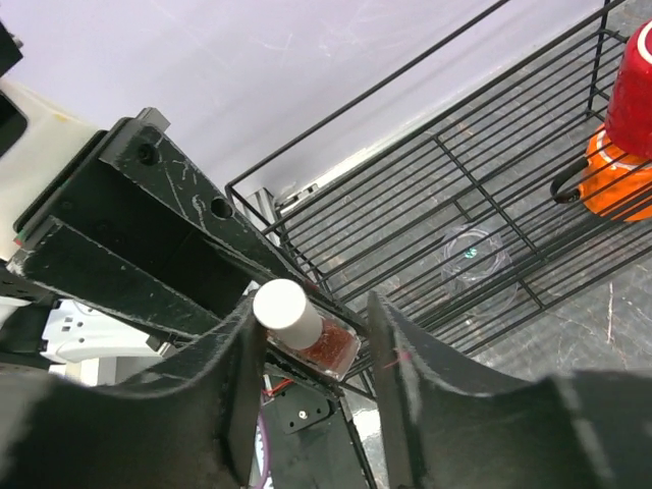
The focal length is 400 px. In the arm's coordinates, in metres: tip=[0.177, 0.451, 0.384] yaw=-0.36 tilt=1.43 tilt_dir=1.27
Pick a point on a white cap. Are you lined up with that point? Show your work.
White cap: at (283, 310)
Spot straight below the gripper: (330, 311)
Offset right in the picture ~ 0.001 m
Offset up in the picture ~ -0.015 m
Picture right, in the arm's axes = (cos(yaw), sin(yaw)) = (cos(-0.36), sin(-0.36)) = (0.936, -0.352)
Picture up, in the arm's axes = (-sin(yaw), cos(yaw)) = (0.352, 0.936)
Move = offset right * picture right + offset up * picture up = 0.001 * (0.936, -0.352) + (-0.015) * (0.352, 0.936) = (-0.004, -0.014) m
New position = tip + move = (0.177, 0.451) + (-0.004, -0.014) = (0.173, 0.437) m
Length of the move = sqrt((-0.004)**2 + (-0.014)**2) = 0.015 m
Lined up (within 0.02 m)? 0.015 < 0.02, so yes
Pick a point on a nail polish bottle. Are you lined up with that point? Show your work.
Nail polish bottle: at (304, 330)
Spot straight below the gripper: (330, 311)
Offset right in the picture ~ 0.002 m
Offset up in the picture ~ -0.016 m
Picture right, in the arm's axes = (cos(yaw), sin(yaw)) = (cos(-0.36), sin(-0.36)) = (0.936, -0.352)
Picture up, in the arm's axes = (-sin(yaw), cos(yaw)) = (0.352, 0.936)
Move = offset right * picture right + offset up * picture up = 0.002 * (0.936, -0.352) + (-0.016) * (0.352, 0.936) = (-0.004, -0.016) m
New position = tip + move = (0.177, 0.451) + (-0.004, -0.016) = (0.173, 0.435) m
Length of the move = sqrt((-0.004)**2 + (-0.016)**2) = 0.016 m
Lined up (within 0.02 m)? 0.016 < 0.02, so yes
